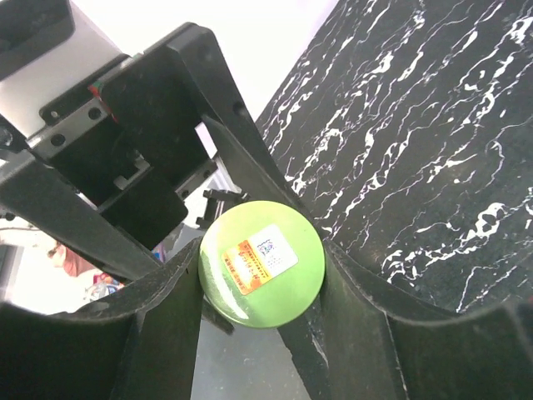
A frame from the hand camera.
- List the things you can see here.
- Black gripper fingers and linkage, a round green object with a label, a black marbled surface, and some blurry reddish and pale clutter at the left.
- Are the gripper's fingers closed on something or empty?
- Closed on something
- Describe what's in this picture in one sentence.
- A black gripper is holding a round, light green object with an orange and white sticker, next to a black surface with white marble veining.
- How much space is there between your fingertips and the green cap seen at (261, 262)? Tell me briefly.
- 1.0 inches away.
